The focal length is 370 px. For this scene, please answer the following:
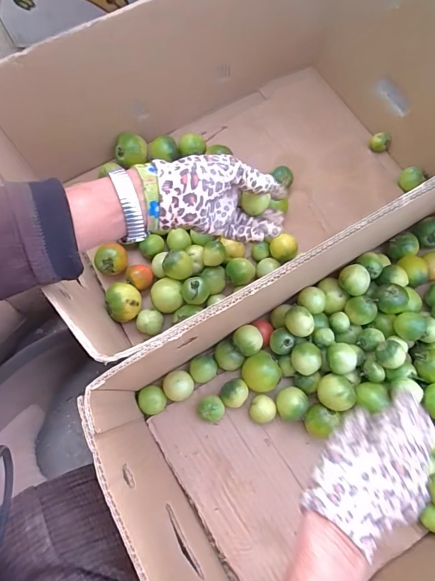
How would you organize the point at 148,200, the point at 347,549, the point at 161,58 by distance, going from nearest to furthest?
the point at 347,549, the point at 148,200, the point at 161,58

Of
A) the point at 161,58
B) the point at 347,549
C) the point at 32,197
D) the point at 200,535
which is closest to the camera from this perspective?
the point at 347,549

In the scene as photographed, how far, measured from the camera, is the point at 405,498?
0.900ft

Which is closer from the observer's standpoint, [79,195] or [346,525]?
[346,525]

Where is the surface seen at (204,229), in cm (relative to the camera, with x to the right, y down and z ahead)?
(-1.3, -6.1, 37.0)

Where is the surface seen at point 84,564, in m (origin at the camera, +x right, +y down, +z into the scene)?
(-0.121, 0.249, 0.335)

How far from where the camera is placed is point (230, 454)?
1.551 feet

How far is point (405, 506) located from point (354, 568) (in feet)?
0.196

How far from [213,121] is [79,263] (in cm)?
43.0

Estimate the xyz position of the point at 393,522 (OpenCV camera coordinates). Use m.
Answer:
(0.133, 0.176, 0.279)

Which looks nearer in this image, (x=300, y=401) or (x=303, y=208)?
(x=300, y=401)

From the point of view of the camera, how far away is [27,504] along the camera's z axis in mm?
360

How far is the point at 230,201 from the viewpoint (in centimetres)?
39.0

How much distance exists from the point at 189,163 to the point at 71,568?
0.379m

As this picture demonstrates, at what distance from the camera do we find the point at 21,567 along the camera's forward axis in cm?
32.5

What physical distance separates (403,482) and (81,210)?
32.8cm

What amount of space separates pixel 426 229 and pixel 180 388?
0.416m

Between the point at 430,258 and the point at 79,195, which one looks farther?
the point at 430,258

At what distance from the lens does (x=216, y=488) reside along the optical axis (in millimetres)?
460

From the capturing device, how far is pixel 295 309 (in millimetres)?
464

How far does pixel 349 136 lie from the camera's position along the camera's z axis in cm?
61.6

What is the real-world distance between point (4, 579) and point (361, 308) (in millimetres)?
461

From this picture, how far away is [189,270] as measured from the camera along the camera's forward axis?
1.584ft
